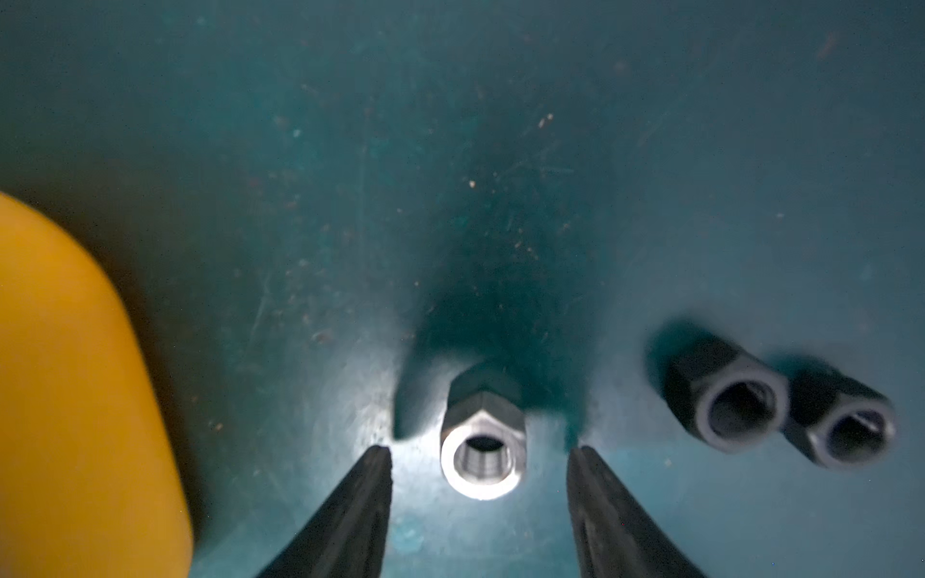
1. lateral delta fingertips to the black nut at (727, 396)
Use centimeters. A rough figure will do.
7cm right
